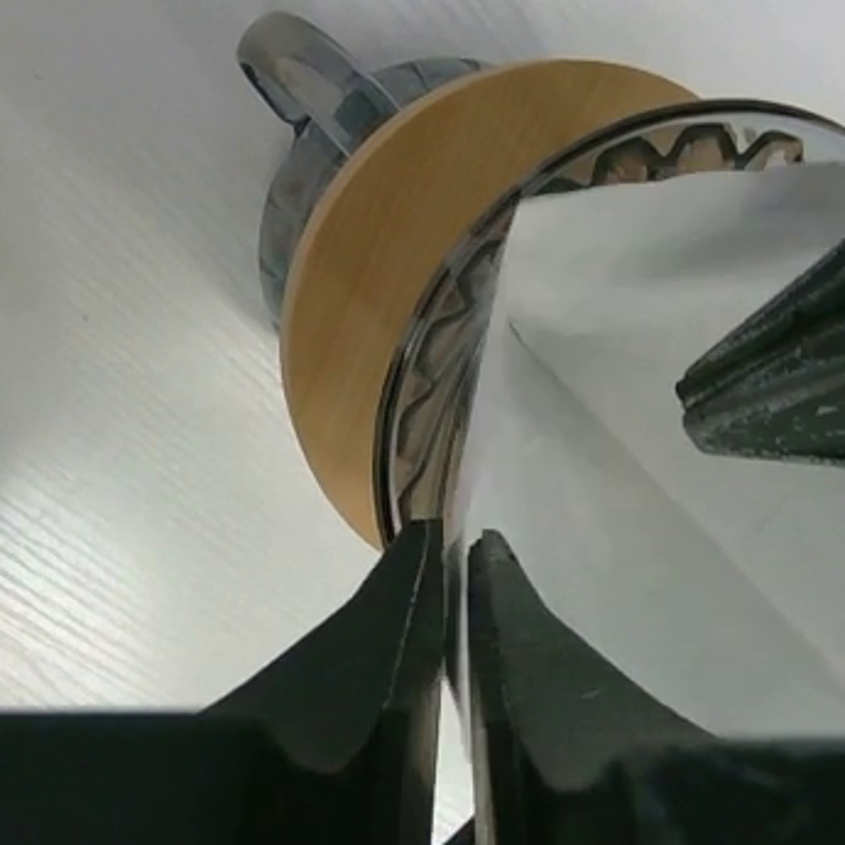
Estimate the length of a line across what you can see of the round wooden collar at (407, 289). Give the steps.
Physical span ≈ 9.5 cm
Edges: (299, 442), (571, 58)
Span in the image = √((571 - 299)² + (442 - 58)²) = 471 px
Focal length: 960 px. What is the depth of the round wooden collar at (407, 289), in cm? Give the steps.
Depth = focal length · physical span / span in the image = 960 · 9.5 / 471 = 19.4 cm
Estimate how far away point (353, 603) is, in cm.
11.0
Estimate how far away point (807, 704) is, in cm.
16.0
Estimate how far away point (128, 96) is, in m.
0.262
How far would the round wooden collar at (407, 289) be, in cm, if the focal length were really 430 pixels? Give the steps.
Depth = focal length · physical span / span in the image = 430 · 9.5 / 471 = 8.7 cm
